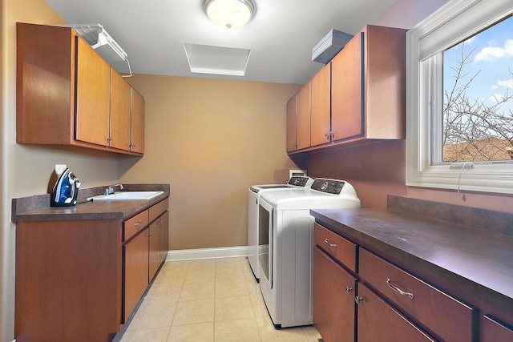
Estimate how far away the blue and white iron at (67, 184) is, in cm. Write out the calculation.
Edge pixels: (69, 168), (60, 206)
Physical size across the line of sight ≈ 29.1 cm
Size in pixels = sqrt((69 - 60)^2 + (206 - 168)^2) = 39 px
Focal length ≈ 220 px
Distance = focal length * physical size / size in pixels = 220 * 29.1 / 39 = 164.2 cm
